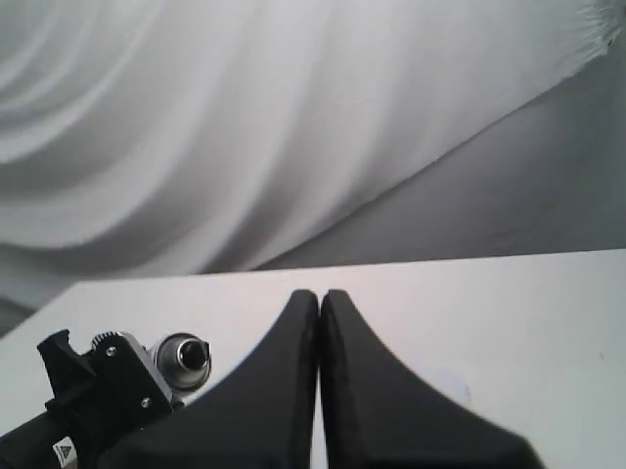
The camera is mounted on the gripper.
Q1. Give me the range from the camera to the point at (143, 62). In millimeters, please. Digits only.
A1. 1049

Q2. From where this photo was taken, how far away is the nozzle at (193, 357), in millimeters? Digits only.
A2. 446

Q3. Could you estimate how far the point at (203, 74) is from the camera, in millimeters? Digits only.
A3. 1005

